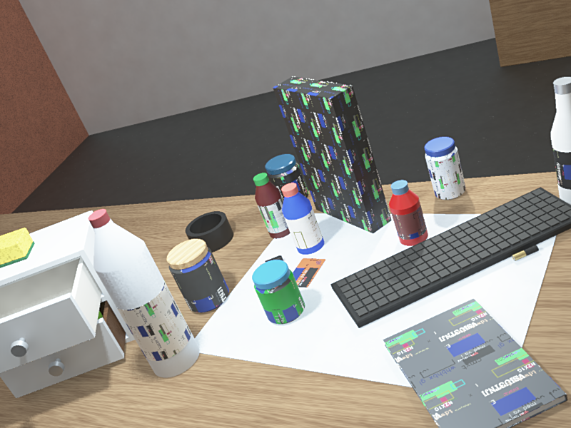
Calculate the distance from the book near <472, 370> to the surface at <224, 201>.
2.9 feet
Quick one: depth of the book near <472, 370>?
3.0 feet
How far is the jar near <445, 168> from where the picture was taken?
4.2 feet
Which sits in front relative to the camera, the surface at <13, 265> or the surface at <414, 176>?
The surface at <13, 265>
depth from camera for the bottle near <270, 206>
4.5 feet
